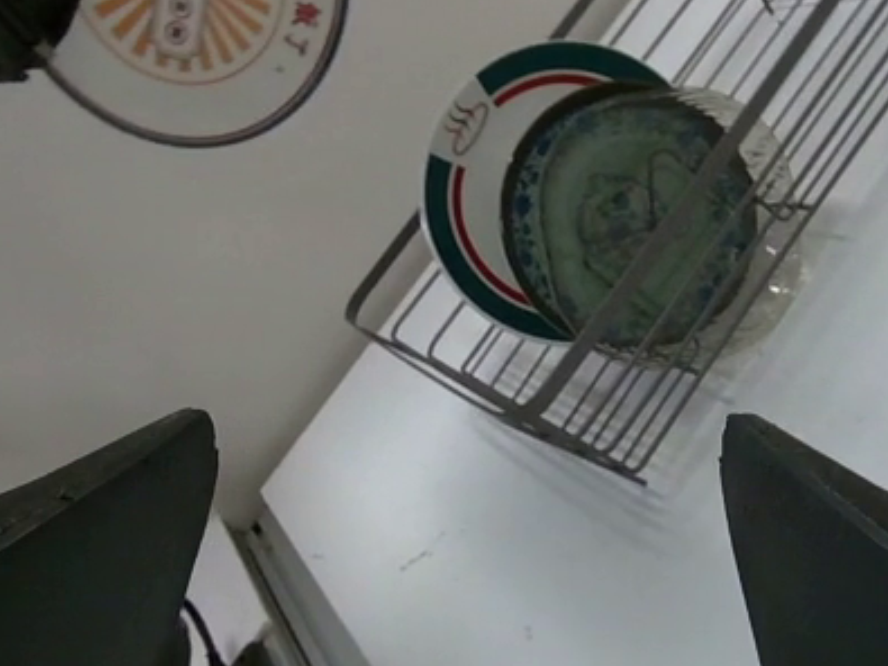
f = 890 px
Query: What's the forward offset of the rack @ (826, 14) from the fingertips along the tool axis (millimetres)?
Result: approx. 307 mm
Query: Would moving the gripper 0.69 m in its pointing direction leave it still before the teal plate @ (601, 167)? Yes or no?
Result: no
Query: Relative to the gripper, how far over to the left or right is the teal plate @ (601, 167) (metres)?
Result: right by 0.06 m
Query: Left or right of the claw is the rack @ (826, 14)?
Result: right
